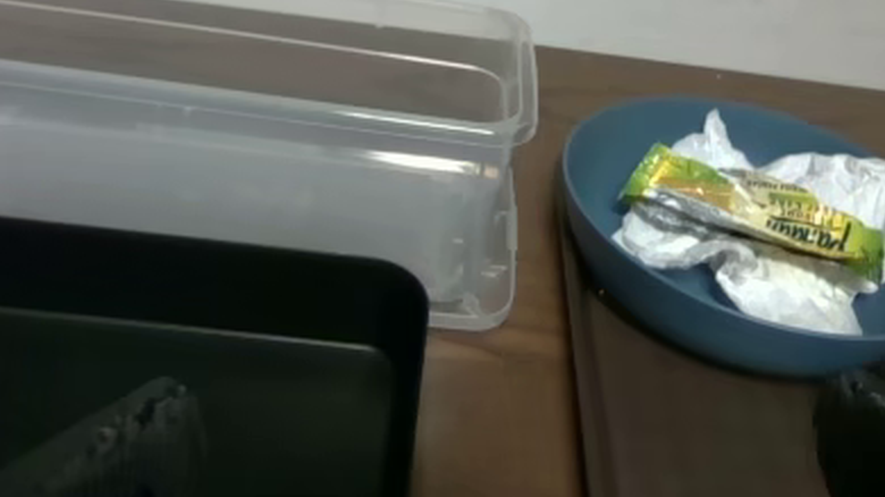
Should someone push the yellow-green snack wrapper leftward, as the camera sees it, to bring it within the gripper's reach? yes
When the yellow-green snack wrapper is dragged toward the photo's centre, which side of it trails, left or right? right
